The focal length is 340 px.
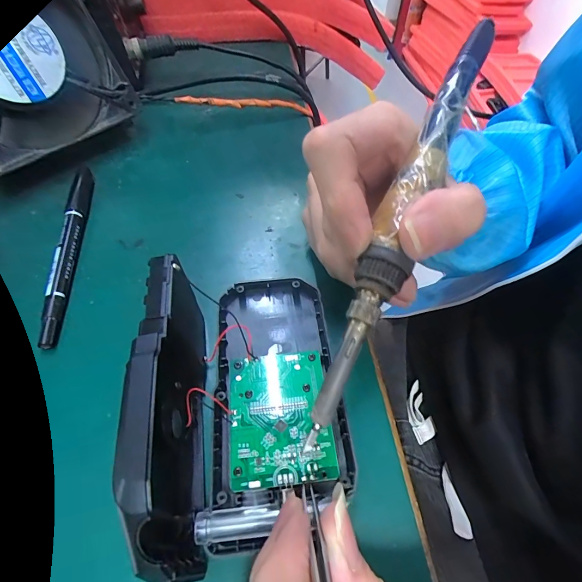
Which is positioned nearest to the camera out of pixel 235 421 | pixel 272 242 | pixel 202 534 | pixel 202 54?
pixel 202 534

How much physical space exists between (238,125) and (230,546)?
285 mm

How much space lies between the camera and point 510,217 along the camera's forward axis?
22.7 cm

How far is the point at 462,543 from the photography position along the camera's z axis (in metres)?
0.26

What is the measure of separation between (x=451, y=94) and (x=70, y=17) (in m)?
0.27

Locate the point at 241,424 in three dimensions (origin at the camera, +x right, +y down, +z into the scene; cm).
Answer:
(-2.2, 5.8, 14.7)

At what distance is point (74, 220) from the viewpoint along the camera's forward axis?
0.21 meters

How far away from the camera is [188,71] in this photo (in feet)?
1.09

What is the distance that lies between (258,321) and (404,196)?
0.10m

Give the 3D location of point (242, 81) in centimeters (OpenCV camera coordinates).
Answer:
(-4.3, -18.6, 30.2)

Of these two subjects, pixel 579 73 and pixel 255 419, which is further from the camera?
pixel 579 73

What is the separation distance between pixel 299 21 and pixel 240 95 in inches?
5.50

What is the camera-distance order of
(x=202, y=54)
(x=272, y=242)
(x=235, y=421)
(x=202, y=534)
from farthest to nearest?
(x=202, y=54) → (x=272, y=242) → (x=235, y=421) → (x=202, y=534)

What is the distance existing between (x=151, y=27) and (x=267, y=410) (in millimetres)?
424

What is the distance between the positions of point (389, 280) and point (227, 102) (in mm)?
230

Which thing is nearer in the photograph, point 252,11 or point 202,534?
point 202,534

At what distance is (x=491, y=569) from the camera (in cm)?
24.3

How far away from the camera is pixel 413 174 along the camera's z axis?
0.473 ft

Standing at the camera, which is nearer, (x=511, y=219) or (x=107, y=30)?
(x=511, y=219)

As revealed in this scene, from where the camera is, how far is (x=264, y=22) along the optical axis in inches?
14.63

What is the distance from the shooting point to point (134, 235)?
22.0cm

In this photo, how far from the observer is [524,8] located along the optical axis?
1466 mm

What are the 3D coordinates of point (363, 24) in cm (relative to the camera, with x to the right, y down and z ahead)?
(8.6, -31.4, 40.2)
